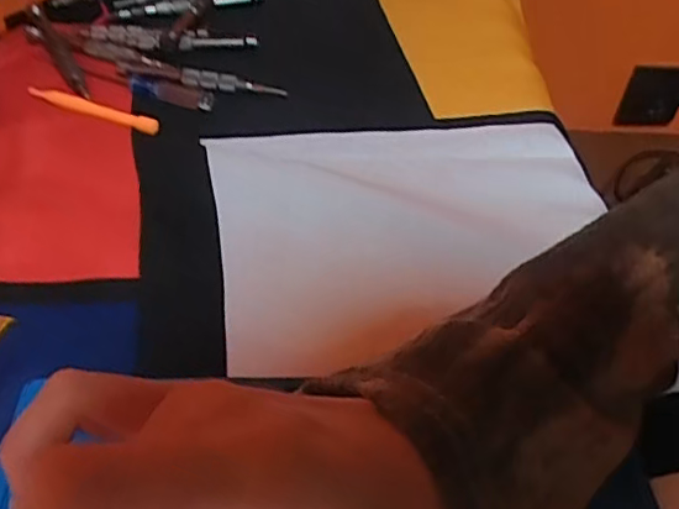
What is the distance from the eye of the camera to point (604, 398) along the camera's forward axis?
244 mm

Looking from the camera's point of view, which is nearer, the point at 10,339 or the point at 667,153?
the point at 10,339

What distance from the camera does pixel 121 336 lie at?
0.298 meters

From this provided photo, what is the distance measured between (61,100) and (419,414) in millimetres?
300

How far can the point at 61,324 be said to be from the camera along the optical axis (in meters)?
0.299

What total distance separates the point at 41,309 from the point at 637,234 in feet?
0.809

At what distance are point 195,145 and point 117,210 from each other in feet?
0.202

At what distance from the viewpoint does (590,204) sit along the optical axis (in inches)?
14.66

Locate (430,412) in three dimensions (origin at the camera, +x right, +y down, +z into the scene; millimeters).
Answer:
(26, 45, 203)

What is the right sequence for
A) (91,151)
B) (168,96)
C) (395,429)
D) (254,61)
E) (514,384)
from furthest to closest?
1. (254,61)
2. (168,96)
3. (91,151)
4. (514,384)
5. (395,429)

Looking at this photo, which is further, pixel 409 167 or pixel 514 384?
pixel 409 167

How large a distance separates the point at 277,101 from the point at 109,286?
16.5 cm

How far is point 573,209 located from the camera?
37.0cm

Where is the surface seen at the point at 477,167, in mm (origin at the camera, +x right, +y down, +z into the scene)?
(74, -47, 383)

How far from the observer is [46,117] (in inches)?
15.35

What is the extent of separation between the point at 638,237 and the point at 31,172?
0.937 ft

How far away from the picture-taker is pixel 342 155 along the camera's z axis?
384 mm

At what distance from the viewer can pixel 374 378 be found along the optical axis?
8.56 inches

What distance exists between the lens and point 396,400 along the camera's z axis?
0.675 ft

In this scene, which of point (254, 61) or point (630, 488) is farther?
point (254, 61)

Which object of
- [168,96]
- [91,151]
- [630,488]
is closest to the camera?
[630,488]

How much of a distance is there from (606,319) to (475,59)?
10.78 inches

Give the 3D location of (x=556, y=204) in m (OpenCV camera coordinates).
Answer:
(0.113, -0.026, 0.374)
